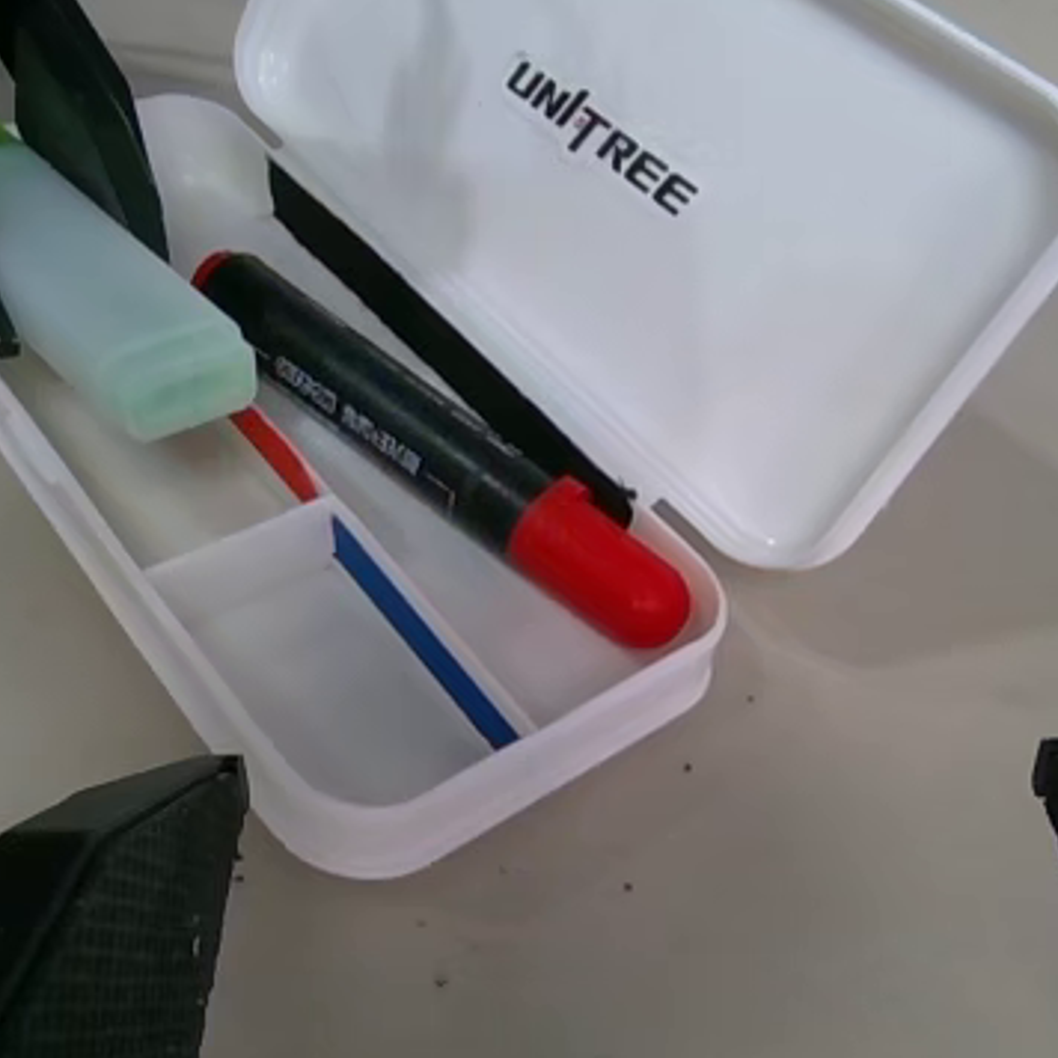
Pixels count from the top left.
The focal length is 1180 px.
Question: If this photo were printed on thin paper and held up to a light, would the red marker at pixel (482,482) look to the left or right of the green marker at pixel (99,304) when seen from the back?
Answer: Left

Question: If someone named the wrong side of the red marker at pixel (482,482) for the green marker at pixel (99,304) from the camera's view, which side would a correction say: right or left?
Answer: Left

